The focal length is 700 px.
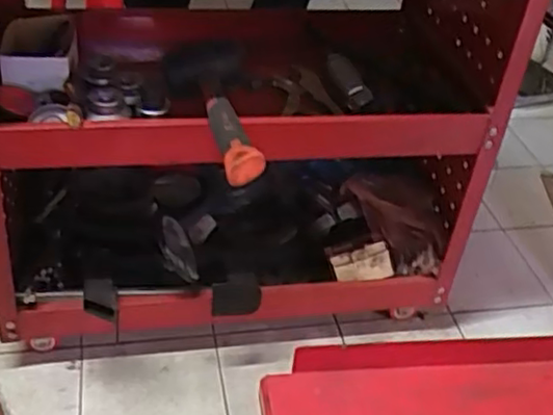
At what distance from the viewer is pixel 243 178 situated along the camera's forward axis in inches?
27.85

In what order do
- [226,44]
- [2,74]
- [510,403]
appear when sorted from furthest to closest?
1. [226,44]
2. [2,74]
3. [510,403]

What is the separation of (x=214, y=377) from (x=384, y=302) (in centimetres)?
27.8

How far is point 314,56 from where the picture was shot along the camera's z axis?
3.931 ft

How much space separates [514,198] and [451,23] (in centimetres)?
51.8

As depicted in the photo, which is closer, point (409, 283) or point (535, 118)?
point (409, 283)

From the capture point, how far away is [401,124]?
2.892ft

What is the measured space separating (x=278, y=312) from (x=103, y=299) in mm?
269

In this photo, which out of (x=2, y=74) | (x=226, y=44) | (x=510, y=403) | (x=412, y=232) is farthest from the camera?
(x=412, y=232)

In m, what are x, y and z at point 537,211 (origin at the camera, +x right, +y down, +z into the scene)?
(0.538, 0.007, 1.442)

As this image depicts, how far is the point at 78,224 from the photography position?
1.080m

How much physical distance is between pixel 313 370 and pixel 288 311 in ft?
1.283

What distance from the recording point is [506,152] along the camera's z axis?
1624 mm

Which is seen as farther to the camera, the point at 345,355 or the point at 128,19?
the point at 128,19

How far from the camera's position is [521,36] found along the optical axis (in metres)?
0.835

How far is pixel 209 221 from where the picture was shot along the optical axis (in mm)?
1125

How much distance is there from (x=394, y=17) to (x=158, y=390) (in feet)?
2.336

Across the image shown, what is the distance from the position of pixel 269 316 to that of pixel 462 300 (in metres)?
0.374

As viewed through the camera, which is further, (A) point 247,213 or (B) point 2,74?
(A) point 247,213

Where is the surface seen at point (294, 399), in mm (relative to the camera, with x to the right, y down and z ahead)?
(16, 171, 645)

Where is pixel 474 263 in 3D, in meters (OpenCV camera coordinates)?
(0.365, 0.102, 1.302)

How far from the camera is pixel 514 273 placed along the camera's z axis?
4.203ft

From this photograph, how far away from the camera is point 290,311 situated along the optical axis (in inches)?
42.02
